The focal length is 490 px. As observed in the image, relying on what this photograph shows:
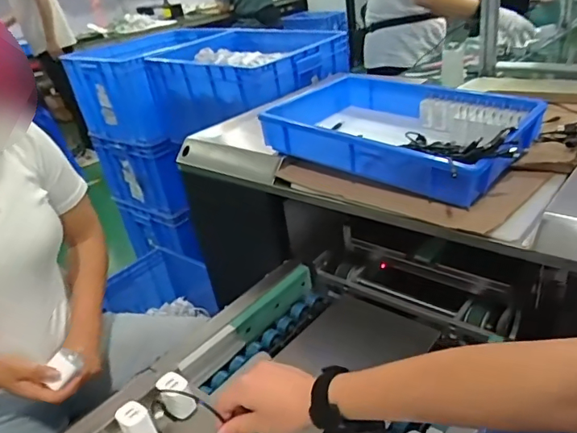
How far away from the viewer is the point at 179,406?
0.642 metres

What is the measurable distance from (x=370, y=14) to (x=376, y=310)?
1.323m

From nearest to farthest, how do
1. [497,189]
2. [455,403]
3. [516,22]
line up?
[455,403] → [497,189] → [516,22]

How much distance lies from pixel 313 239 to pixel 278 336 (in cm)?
26.0

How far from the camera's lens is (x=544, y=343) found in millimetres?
401

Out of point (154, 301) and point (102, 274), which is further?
point (154, 301)

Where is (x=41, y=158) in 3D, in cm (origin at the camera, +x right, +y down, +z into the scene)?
(-40.8, -9.5, 86.1)

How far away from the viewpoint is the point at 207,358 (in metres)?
0.775

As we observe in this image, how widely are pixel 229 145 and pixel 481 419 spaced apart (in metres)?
0.766

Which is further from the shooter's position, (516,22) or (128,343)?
(516,22)

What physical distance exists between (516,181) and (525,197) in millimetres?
60

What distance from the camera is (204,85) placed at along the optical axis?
1498 mm

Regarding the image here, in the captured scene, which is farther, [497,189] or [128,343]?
[128,343]

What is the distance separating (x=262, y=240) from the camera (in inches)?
43.94

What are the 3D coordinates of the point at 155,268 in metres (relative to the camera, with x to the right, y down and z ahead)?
(-0.468, 0.185, 1.795)

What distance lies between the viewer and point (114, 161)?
1920 mm

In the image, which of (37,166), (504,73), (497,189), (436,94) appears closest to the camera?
(497,189)

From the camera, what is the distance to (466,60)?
1490 millimetres

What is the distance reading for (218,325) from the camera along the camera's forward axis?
33.39 inches

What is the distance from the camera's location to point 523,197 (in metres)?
0.729

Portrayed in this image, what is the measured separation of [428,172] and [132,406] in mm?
507

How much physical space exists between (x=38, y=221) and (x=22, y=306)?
14.2 cm

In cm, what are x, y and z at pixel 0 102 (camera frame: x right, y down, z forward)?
(-42.3, -16.6, 77.4)
